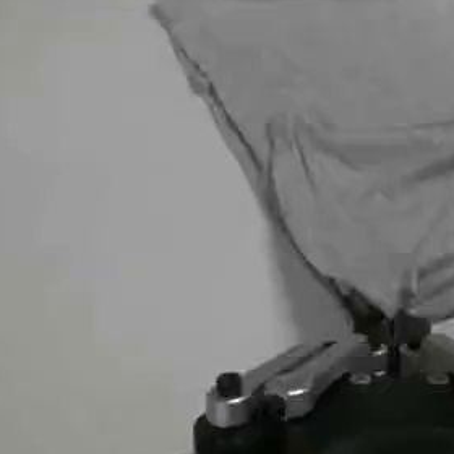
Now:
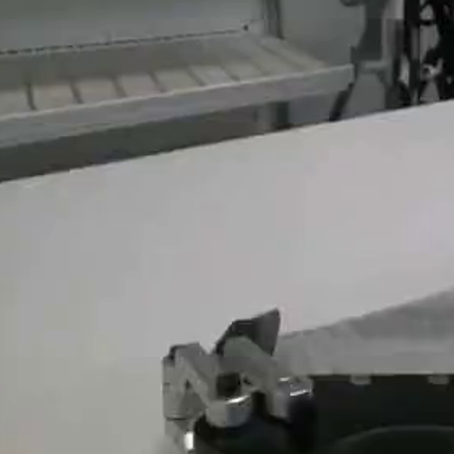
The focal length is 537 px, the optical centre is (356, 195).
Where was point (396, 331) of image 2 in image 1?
[242, 0]
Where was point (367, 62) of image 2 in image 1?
out of view
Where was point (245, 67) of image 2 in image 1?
out of view
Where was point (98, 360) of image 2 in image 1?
out of view
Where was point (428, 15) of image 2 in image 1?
out of view
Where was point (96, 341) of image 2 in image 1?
out of view
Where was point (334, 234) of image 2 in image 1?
out of view
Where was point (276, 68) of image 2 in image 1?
out of view
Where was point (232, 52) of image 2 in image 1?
out of view
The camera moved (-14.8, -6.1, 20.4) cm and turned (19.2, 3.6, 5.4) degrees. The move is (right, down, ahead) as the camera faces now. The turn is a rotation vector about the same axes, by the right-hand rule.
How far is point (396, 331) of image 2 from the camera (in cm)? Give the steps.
In image 1: (242, 0)
Lens distortion: small
Corrected for the turn = (242, 0) rotated by (-19.2, -3.6, -5.4) degrees = (205, 199)
Disparity in x = 205 - 396 = -191 px
Pixels from centre = 205 - 356 = -151 px
Depth = (focal length × move right - pixels from centre × move ahead) / disparity = (537 × (-14.8) - (-151) × 20.4) / (-191) = (-7947.6 - (-3080.4)) / (-191) = -4867.2 / (-191) = 25.5 cm
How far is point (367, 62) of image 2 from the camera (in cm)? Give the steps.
In image 1: out of view, so can't triangulate
Depth ≈ 129.8 cm
